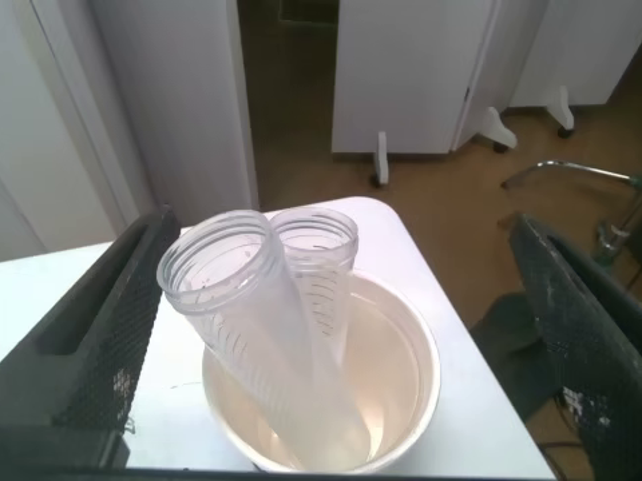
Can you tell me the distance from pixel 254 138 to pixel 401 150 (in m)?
0.536

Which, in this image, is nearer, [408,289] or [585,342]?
[585,342]

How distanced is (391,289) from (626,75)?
227.0 cm

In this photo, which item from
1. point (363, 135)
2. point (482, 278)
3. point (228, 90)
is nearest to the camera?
point (228, 90)

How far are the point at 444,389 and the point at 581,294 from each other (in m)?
0.148

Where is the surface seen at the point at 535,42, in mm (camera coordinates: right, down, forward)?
(715, -663, 1466)

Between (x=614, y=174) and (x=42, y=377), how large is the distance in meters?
1.542

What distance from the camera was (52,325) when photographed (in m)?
0.078

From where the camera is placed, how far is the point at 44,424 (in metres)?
0.062

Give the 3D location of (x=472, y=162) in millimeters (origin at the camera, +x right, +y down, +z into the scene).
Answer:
(508, -262, 1473)

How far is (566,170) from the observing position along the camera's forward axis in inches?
57.12

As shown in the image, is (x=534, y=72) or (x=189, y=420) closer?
(x=189, y=420)

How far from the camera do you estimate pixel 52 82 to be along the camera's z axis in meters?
0.629

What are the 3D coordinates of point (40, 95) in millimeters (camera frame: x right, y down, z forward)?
(-428, -222, 647)

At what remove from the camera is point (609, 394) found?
0.082 meters

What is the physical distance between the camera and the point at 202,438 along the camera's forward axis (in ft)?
0.670

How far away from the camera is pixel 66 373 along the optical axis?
7.0 cm

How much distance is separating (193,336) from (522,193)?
4.421 feet

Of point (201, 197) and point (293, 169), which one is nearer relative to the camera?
point (201, 197)

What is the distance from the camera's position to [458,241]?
48.86 inches

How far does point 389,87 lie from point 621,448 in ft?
4.211

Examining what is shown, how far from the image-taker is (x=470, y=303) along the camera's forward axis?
110.2cm

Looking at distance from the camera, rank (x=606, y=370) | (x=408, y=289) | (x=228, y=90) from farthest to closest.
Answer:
(x=228, y=90) → (x=408, y=289) → (x=606, y=370)
